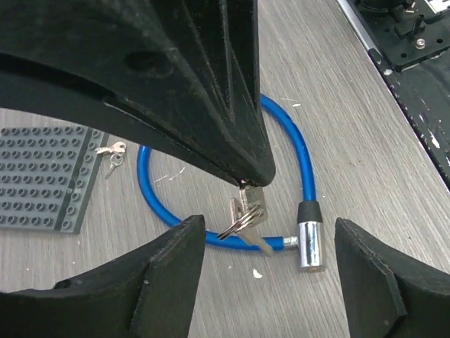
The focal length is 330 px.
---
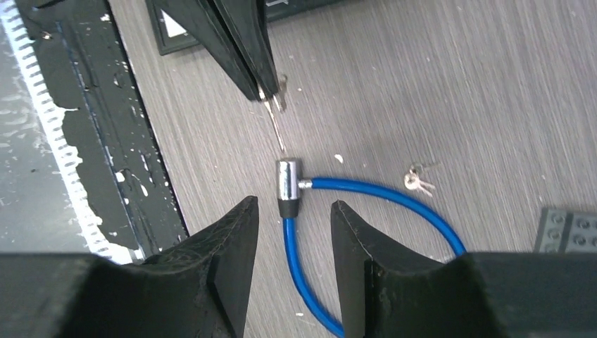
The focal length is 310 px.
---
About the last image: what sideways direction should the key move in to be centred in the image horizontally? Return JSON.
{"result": "left"}
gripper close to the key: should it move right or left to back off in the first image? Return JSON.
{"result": "right"}
